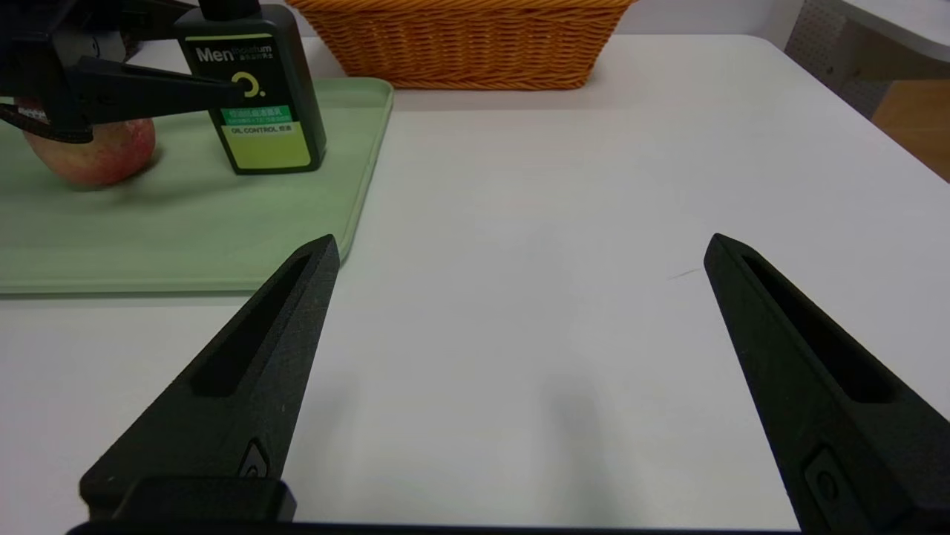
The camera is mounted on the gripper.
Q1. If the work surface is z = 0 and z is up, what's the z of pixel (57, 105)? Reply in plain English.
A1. Its height is 8.1 cm.

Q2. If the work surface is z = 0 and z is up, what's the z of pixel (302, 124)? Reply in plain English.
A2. Its height is 4.0 cm.

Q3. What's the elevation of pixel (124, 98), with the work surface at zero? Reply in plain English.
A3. It's 8.2 cm up.

